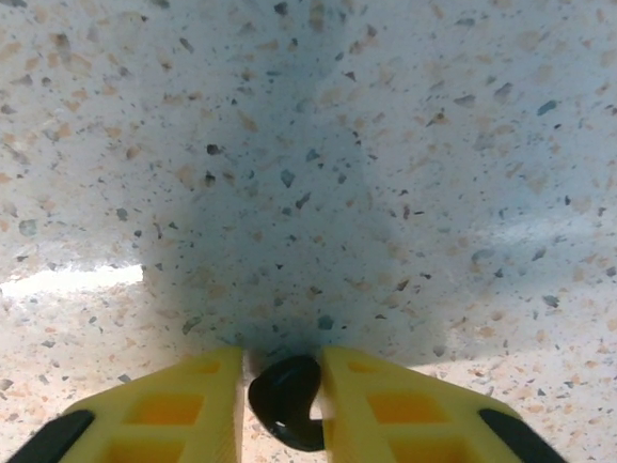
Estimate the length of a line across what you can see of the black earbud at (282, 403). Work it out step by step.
True span ≈ 1.4 cm
Edges: (250, 405), (313, 402)
Apparent span = √((313 - 250)² + (405 - 402)²) = 63 px
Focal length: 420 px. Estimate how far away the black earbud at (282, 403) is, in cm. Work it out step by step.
Distance = focal length × true span / apparent span = 420 × 1.4 / 63 = 9.3 cm
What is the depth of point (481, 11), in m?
0.067
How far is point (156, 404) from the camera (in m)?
0.071
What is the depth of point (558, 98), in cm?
7.3
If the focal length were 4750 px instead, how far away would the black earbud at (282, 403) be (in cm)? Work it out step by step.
Distance = focal length × true span / apparent span = 4750 × 1.4 / 63 = 105.6 cm
